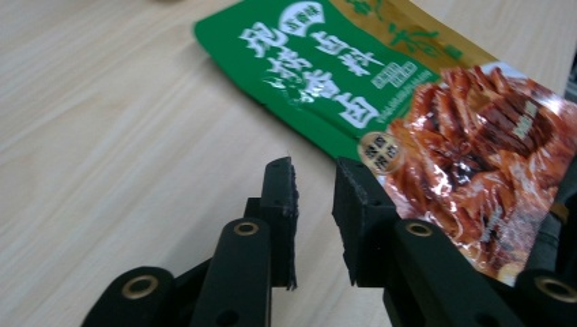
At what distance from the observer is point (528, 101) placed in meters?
0.202

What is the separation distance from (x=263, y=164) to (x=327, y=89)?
2.41 inches

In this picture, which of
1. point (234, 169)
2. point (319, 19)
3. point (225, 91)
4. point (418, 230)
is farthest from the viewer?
point (319, 19)

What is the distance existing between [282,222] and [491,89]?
0.199 meters

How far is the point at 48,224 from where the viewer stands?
0.474 ft

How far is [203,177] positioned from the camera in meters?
0.164

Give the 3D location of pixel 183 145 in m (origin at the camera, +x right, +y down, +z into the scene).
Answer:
(-0.061, -0.011, 0.170)

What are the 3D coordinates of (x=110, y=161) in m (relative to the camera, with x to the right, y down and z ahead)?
(-0.098, -0.001, 0.161)

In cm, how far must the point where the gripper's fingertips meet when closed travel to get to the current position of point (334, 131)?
6.7

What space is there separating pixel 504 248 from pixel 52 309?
0.223 meters

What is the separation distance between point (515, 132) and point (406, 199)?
0.090 m

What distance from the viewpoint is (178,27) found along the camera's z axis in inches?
8.09

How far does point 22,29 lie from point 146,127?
0.112 m

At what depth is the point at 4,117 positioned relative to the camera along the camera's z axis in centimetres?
16.4

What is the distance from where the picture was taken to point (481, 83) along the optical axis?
0.662ft

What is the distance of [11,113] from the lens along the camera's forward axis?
0.166 m

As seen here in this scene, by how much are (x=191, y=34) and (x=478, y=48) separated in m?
0.214

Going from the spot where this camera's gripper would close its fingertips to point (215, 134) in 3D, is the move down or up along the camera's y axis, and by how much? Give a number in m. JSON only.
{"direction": "up", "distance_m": 0.025}

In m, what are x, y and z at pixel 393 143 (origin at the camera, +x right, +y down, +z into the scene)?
(0.061, -0.012, 0.171)

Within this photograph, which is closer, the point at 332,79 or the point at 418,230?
the point at 418,230

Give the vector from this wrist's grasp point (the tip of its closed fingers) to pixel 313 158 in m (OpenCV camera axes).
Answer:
(0.005, -0.010, 0.063)

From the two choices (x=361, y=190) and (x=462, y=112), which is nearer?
(x=361, y=190)

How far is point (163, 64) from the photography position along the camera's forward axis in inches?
7.54

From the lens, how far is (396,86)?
189mm

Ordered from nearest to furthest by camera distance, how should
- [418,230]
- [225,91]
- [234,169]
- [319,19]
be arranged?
[418,230]
[234,169]
[225,91]
[319,19]

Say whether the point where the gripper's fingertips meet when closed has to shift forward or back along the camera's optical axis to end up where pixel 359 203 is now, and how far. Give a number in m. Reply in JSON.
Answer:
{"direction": "back", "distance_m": 0.035}

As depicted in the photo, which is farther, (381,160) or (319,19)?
(319,19)
